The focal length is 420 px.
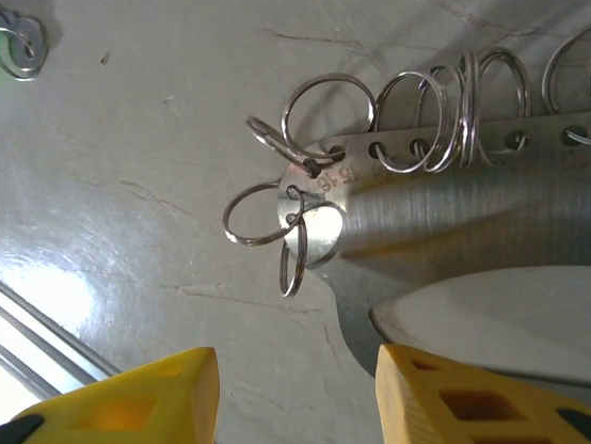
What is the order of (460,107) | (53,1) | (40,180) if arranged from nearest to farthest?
(460,107)
(53,1)
(40,180)

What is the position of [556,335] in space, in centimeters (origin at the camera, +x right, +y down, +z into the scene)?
(6.2, 2.7, 10.0)

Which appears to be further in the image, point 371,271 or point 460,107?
point 371,271

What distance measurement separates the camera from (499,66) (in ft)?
0.287

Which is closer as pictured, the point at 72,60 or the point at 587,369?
the point at 587,369

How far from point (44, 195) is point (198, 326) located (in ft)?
0.287

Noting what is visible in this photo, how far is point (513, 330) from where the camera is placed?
104 mm

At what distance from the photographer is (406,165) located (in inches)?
4.01

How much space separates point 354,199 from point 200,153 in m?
0.051

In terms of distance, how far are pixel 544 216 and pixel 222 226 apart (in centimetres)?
8.9

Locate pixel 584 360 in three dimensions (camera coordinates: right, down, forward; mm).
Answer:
(68, 32, 99)

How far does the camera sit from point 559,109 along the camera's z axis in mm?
85

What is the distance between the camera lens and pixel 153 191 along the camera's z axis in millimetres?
144

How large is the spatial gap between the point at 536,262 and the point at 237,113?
85 millimetres

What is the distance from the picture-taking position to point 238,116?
11.9 cm

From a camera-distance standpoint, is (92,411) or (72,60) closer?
(92,411)

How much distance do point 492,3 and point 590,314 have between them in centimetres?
7.1

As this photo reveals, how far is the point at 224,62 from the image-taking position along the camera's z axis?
11.6cm

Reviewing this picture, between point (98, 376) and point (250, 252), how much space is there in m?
0.121

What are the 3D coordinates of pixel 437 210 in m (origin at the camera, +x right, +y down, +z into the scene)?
(0.035, -0.003, 0.103)

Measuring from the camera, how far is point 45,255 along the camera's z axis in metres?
0.187

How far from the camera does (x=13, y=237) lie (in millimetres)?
194

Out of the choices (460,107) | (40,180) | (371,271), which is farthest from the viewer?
(40,180)
